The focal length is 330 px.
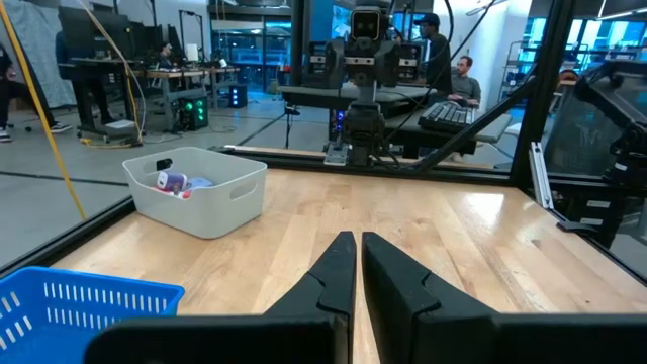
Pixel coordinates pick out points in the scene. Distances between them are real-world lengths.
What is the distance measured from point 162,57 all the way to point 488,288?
4.05 metres

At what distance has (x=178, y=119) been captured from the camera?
146.73 inches

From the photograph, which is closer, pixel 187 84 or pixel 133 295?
pixel 133 295

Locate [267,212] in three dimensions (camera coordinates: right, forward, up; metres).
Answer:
(-0.099, 0.550, -0.046)

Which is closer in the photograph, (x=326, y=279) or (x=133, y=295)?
(x=326, y=279)

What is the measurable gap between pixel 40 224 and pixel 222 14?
3.24 m

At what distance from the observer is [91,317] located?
285 mm

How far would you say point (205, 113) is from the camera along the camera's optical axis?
12.680 feet

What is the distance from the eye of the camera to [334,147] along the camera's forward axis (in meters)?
0.86

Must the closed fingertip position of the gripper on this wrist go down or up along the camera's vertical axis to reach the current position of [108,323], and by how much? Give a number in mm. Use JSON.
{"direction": "down", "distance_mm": 101}

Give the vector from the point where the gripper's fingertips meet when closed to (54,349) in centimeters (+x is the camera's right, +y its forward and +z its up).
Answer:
(-23.9, 16.3, -11.9)

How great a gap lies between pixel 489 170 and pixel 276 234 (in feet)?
1.85

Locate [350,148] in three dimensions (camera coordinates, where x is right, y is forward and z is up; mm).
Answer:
(58, 788, 90)

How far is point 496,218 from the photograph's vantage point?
57.9cm

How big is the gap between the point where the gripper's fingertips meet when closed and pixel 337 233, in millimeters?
395

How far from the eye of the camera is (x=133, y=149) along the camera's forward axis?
3420 mm

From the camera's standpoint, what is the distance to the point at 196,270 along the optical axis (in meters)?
0.40

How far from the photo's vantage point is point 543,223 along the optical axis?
567 mm

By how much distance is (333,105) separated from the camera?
1132 mm

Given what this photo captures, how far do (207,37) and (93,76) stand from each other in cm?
142.4

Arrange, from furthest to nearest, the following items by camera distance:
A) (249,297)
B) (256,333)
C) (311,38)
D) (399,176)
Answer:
(311,38), (399,176), (249,297), (256,333)

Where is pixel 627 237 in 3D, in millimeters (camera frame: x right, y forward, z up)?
(698, 750, -120)

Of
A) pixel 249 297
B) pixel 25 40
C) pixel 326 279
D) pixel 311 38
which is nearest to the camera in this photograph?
pixel 326 279

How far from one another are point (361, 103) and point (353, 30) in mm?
208

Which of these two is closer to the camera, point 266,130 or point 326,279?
point 326,279

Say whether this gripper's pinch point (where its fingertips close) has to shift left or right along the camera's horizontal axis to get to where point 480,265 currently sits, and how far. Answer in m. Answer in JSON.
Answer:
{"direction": "right", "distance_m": 0.198}

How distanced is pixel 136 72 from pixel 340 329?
4.18m
